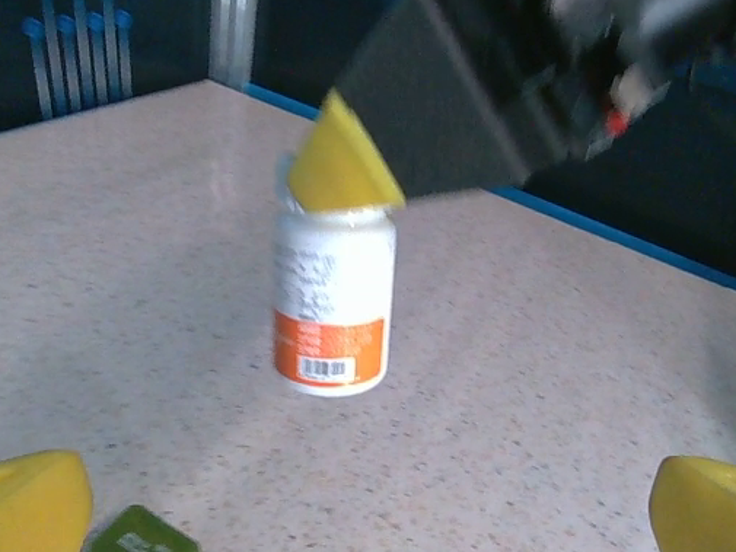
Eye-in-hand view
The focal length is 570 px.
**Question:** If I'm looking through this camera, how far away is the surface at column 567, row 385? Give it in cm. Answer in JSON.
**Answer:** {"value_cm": 41.1}

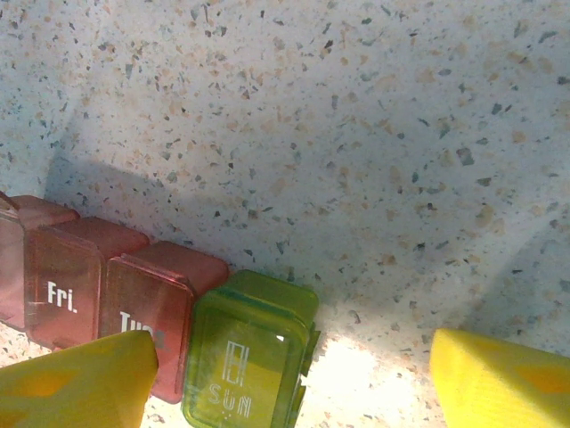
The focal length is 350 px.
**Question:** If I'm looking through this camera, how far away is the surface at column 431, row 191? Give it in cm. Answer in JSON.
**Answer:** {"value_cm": 8.9}

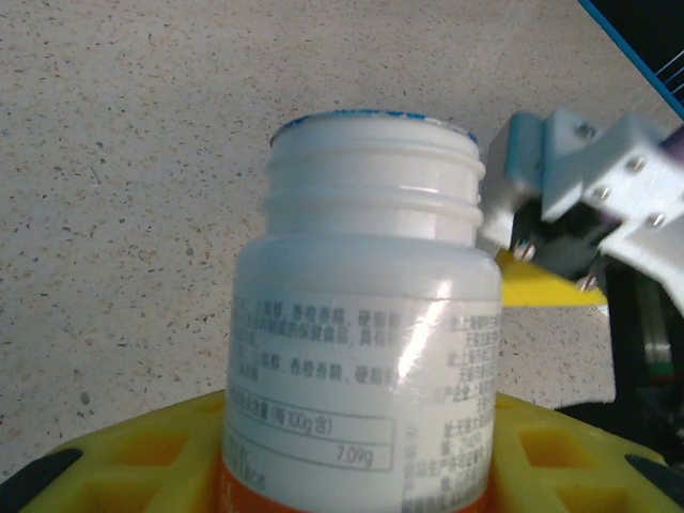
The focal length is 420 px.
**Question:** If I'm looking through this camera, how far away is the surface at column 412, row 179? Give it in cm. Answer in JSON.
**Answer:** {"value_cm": 5.9}

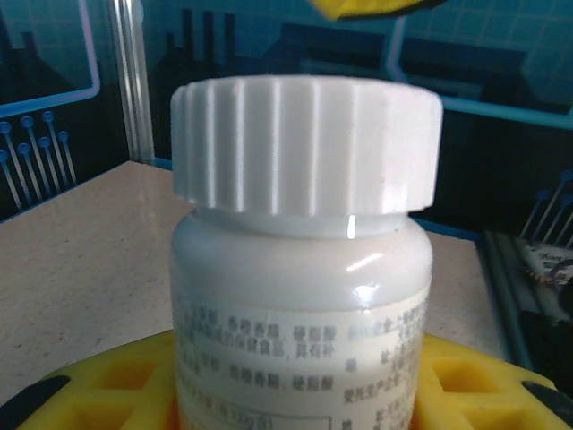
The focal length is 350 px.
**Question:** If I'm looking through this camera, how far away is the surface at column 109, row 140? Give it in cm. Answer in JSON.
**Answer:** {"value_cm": 71.5}

